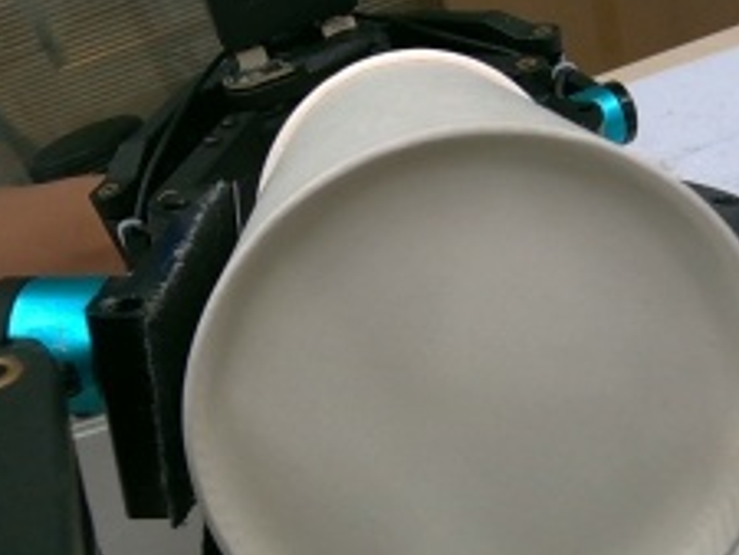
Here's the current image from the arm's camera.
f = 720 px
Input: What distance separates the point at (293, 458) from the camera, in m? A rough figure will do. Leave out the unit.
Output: 0.08
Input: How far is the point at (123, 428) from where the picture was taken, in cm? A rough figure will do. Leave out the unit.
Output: 8
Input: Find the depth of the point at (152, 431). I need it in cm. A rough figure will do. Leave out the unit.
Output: 8
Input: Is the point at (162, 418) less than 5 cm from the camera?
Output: no
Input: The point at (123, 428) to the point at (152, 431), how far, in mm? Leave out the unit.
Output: 3
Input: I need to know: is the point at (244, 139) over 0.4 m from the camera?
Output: no
